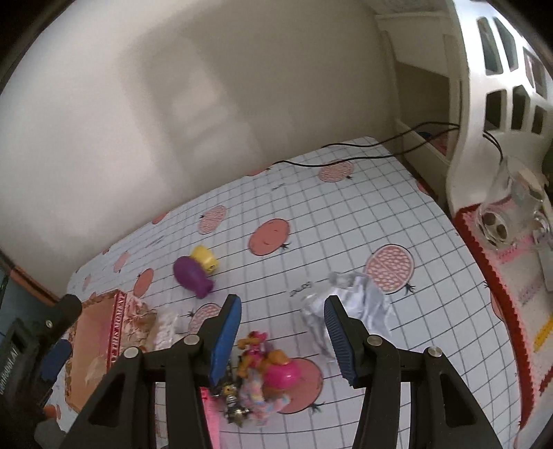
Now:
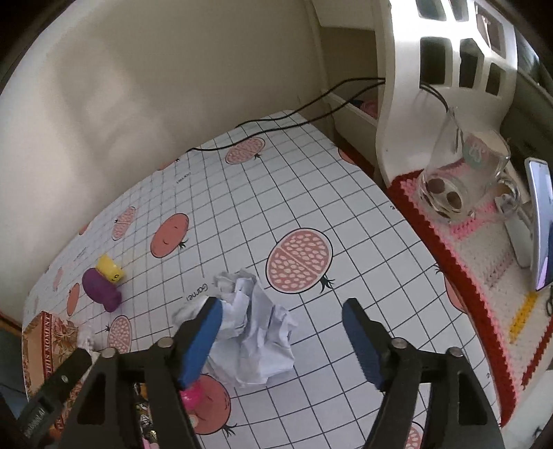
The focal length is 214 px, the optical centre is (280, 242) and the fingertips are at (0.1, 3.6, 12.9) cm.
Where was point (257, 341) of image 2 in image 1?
[367, 325]
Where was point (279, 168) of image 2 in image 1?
[369, 191]
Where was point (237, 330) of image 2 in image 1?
[357, 314]
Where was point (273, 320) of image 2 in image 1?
[381, 309]
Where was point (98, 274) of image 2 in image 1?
[193, 263]
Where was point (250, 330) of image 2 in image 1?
[363, 316]
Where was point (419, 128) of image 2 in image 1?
[480, 170]
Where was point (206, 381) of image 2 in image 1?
[303, 364]
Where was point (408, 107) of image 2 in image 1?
[473, 153]
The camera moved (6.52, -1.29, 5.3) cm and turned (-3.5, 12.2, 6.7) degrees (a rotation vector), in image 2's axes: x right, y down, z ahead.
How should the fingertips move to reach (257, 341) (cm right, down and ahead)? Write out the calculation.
In image 1: (367, 325)
Lens distortion: too large to triangulate
Depth ≈ 14.1 cm
Right of the camera ≈ -1.6 cm
Down from the camera ≈ 7.1 cm
Offset = (right, down, depth) - fingertips = (-1.6, 7.1, 14.1) - (0.1, 3.6, 12.9) = (-1.7, 3.5, 1.2) cm
Between the fingers? no
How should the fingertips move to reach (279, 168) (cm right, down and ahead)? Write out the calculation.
In image 1: (369, 191)
Lens distortion: too large to triangulate
Depth ≈ 28.1 cm
Right of the camera ≈ -0.1 cm
Down from the camera ≈ -10.2 cm
Offset = (right, down, depth) - fingertips = (-0.1, -10.2, 28.1) - (0.1, 3.6, 12.9) = (-0.2, -13.8, 15.2) cm
Between the fingers? no
